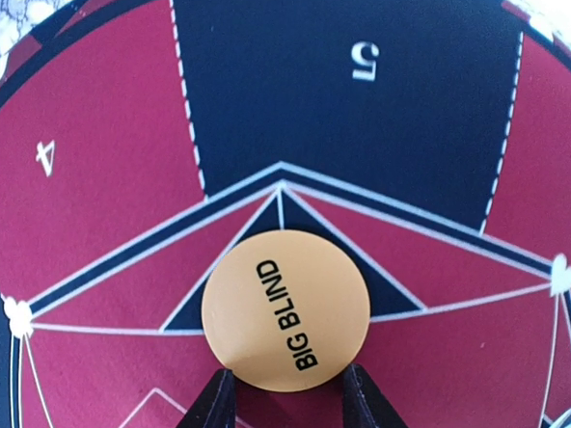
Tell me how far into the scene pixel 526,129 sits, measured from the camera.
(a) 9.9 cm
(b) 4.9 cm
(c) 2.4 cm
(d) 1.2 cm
a
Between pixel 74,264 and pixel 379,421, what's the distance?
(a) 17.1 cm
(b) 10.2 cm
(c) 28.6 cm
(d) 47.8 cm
b
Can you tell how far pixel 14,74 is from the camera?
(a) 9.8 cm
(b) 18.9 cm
a
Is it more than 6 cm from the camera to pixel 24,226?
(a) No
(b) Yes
b
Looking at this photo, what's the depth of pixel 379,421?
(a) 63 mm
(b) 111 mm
a
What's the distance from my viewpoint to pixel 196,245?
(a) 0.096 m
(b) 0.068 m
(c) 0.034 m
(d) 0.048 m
a
